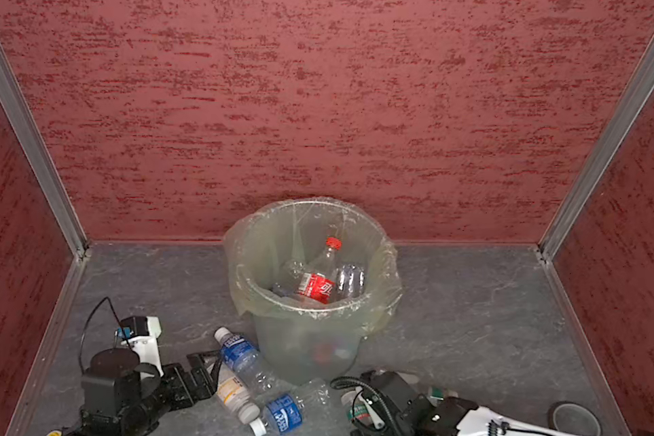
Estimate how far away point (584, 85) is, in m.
0.941
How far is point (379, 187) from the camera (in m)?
1.131
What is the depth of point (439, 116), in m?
0.988
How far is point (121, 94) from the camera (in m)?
0.965
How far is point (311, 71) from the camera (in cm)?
91.4
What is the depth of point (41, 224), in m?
1.112
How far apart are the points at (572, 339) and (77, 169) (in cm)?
116.8
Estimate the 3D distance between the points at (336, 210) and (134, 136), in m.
0.466
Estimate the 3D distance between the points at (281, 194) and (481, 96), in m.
0.462
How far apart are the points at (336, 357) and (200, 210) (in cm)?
50.2
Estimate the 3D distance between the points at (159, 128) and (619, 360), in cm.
106.4
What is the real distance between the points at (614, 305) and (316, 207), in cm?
66.5
